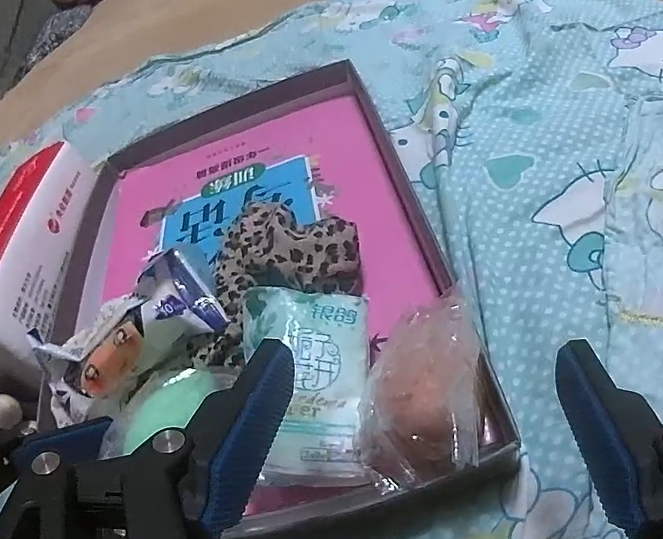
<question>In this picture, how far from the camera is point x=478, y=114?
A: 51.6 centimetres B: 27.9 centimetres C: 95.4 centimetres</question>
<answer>B: 27.9 centimetres</answer>
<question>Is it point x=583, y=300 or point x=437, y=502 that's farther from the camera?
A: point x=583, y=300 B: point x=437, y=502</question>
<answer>A: point x=583, y=300</answer>
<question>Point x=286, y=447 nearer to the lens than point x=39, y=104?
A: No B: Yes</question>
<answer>B: Yes</answer>
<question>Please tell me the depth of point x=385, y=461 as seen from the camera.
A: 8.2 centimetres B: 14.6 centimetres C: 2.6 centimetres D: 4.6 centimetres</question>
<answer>B: 14.6 centimetres</answer>
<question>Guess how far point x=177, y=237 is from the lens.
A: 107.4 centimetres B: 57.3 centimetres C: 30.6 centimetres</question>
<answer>C: 30.6 centimetres</answer>
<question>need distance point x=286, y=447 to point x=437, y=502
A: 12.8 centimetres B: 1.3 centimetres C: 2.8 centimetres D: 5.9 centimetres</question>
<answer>D: 5.9 centimetres</answer>
